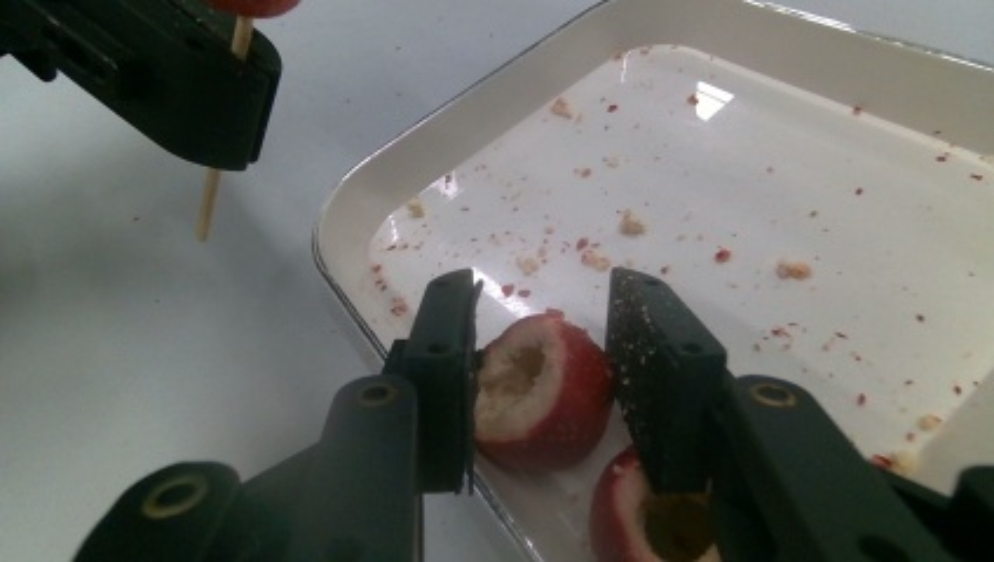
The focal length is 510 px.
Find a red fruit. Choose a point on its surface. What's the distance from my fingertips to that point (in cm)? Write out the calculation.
Where the fingertips would meet: at (536, 310), depth ≈ 11.2 cm
Red fruit: at (526, 357), depth ≈ 8.9 cm
Forward = object depth - fingertip depth = 8.9 - 11.2 = -2.3 cm
Right of the fingertips ≈ -0.4 cm
Down from the fingertips ≈ 0.7 cm
Straight-line distance = √(forward² + right² + down²) = √((-2.3)² + (-0.4)² + 0.7²) = 2.4 cm
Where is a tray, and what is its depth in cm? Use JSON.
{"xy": [723, 146], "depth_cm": 14.4}
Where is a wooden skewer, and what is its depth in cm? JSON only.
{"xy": [242, 24], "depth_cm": 8.7}
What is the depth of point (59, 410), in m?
0.15
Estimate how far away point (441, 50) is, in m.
0.21
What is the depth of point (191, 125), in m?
0.09
